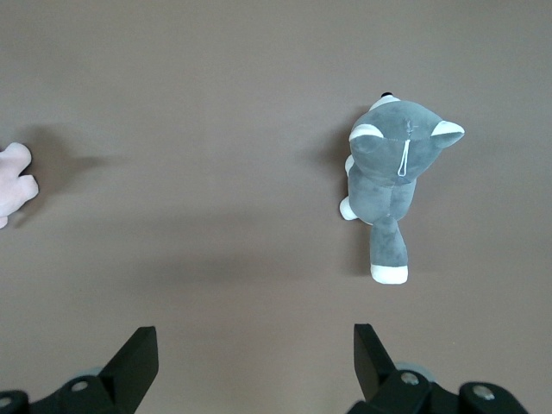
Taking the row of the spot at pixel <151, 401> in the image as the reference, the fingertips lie above it.
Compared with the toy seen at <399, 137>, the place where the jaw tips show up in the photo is lower.
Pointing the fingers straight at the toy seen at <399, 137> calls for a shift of 6.3 in right and 4.6 in up.
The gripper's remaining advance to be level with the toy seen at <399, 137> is 10.0 in.
